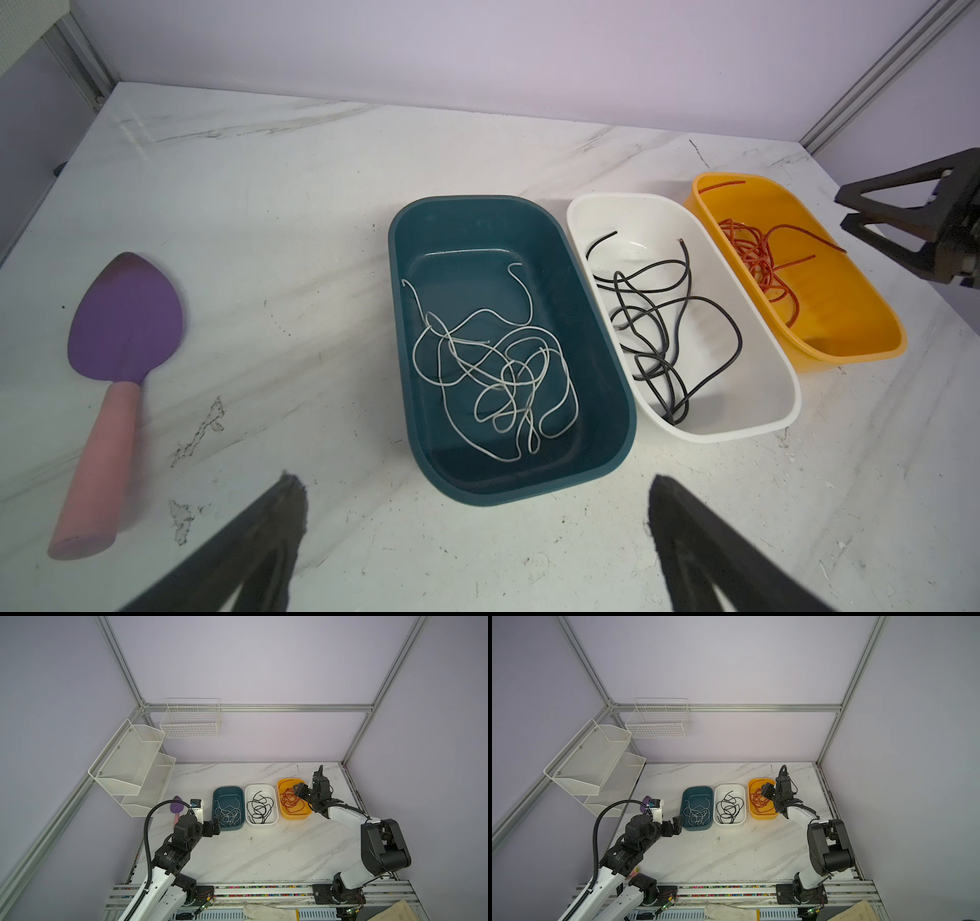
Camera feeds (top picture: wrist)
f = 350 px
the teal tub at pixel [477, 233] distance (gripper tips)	29 centimetres
